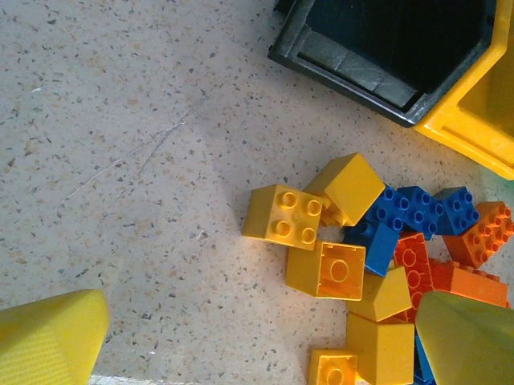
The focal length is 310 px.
- The yellow brick seen at (386, 297) should sit in the middle of the final image. Trimming is not allowed, only adding canvas: which side, right or left?
- right
- Calling sorted(objects, key=lambda o: o.y) on pixel coordinates with y pointing down, which is first, the yellow brick seen at (386, 297) or the yellow lego seen at (284, 214)?
- the yellow lego
- Suppose an object were set at the exact midpoint of the yellow lego seen at (284, 214) and the yellow brick seen at (386, 297). Would it show up left of the yellow lego seen at (284, 214) in the image?
- no
